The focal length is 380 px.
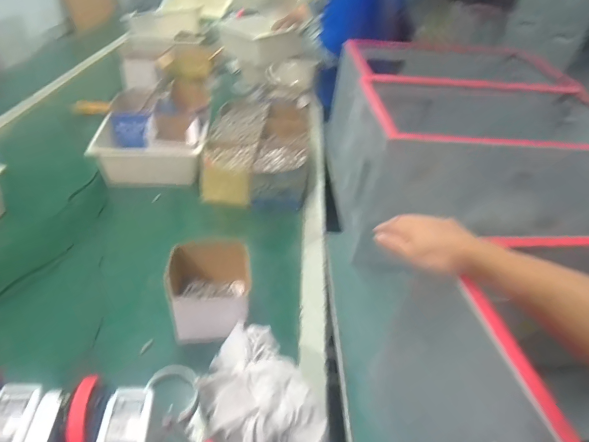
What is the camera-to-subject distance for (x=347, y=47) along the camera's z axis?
3.585 ft

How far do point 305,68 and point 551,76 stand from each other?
806 millimetres

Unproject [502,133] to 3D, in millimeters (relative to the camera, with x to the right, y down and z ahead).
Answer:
(485, -206, 948)

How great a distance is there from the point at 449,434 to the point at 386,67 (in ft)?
3.73

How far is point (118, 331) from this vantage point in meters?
0.67

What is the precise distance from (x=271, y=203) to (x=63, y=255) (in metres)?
0.49

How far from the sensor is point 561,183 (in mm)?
745

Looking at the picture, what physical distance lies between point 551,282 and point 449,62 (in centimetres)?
110.2

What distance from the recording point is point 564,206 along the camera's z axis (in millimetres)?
772

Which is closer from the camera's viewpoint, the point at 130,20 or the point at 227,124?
the point at 227,124

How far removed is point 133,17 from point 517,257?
1.77 metres

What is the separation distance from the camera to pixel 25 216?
0.83 meters

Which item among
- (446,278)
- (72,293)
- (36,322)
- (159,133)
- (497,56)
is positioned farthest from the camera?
(497,56)

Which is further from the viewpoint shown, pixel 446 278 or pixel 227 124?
pixel 227 124

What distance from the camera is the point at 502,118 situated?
36.60 inches

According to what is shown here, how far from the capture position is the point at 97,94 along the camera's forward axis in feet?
4.30

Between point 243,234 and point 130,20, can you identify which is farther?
point 130,20

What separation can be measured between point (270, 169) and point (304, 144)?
0.528 feet

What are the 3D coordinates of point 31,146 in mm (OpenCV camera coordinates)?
(-779, -221, 1073)

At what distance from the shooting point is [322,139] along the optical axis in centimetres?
131.9

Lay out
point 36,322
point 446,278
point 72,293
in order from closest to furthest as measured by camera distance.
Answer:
1. point 446,278
2. point 36,322
3. point 72,293

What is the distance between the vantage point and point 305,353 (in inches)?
26.20

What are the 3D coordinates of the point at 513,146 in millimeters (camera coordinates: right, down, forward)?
(382, -131, 709)
